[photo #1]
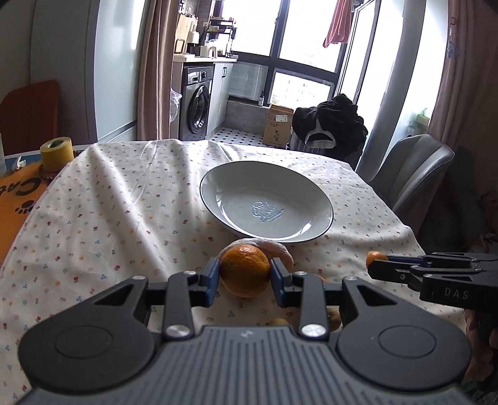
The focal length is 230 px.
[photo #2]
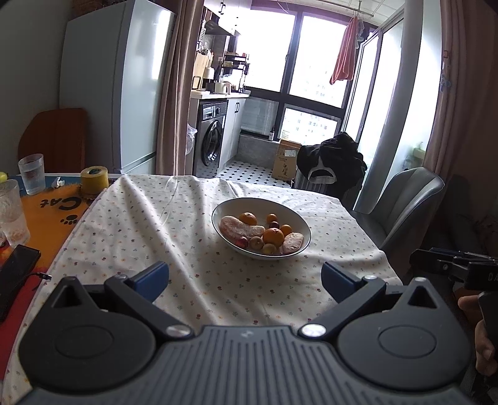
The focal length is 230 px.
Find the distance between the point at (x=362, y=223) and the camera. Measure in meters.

Somewhere near 1.28m.

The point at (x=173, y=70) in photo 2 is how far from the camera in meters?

The camera is 1.12m from the point at (x=173, y=70) in photo 2.

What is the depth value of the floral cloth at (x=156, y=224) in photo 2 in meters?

The depth is 0.45m.

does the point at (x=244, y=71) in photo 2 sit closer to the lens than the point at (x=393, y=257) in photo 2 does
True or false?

False

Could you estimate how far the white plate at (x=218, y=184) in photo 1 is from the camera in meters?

Approximately 0.38m.

